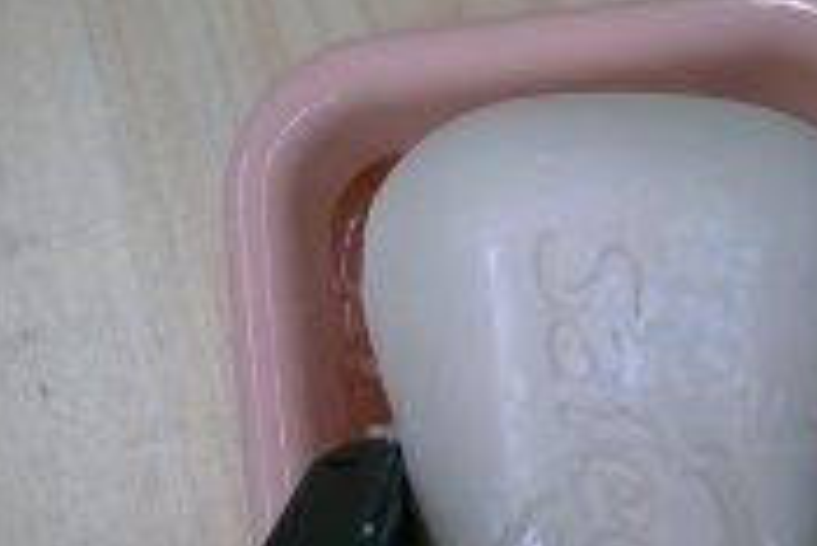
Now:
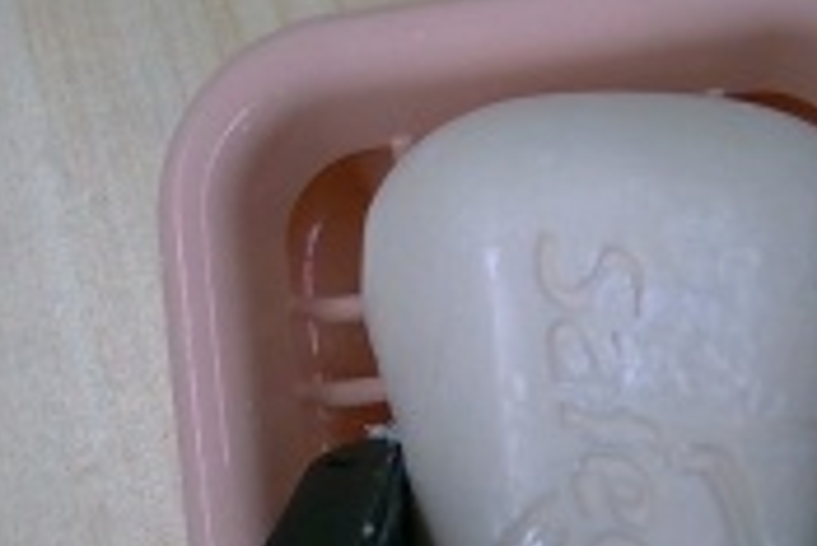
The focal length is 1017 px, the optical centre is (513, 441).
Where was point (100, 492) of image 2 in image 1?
[152, 457]
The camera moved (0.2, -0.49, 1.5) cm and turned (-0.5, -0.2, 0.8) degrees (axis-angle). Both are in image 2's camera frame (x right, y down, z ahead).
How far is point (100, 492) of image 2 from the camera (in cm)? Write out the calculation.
In image 1: (152, 457)
Lens distortion: small
Without the rotation = (152, 457) rotated by (0.5, 0.2, -0.8) degrees = (156, 453)
Shift in x = 156 - 100 = 56 px
Pixels from centre = 156 - 513 = -357 px
Depth = (focal length * move right - pixels from centre * move ahead) / shift = (1017 * 0.2 - (-357) * 1.5) / 56 = (203.4 - (-535.5)) / 56 = 738.9 / 56 = 13.2 cm
